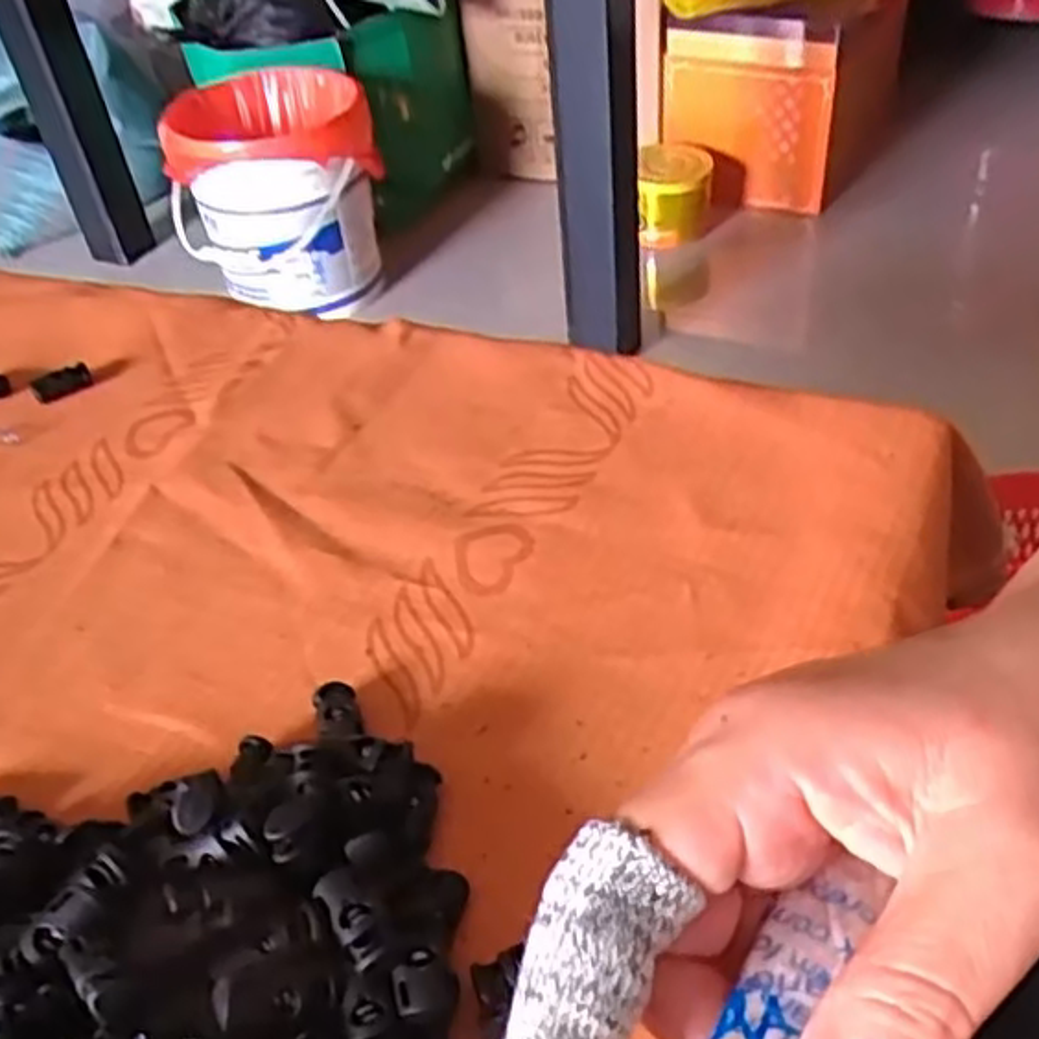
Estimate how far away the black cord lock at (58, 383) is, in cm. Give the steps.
Edges: (32, 394), (92, 371)
Actual size ≈ 2.9 cm
Size in the image = sqrt((92 - 32)^2 + (394 - 371)^2) = 64 px
Focal length ≈ 1050 px
Distance from the camera = focal length * actual size / size in the image = 1050 * 2.9 / 64 = 47.6 cm
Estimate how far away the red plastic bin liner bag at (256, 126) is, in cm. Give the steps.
Edges: (157, 130), (373, 122)
Actual size ≈ 28.9 cm
Size in the image = sqrt((373 - 157)^2 + (130 - 122)^2) = 216 px
Distance from the camera = focal length * actual size / size in the image = 1050 * 28.9 / 216 = 140.5 cm
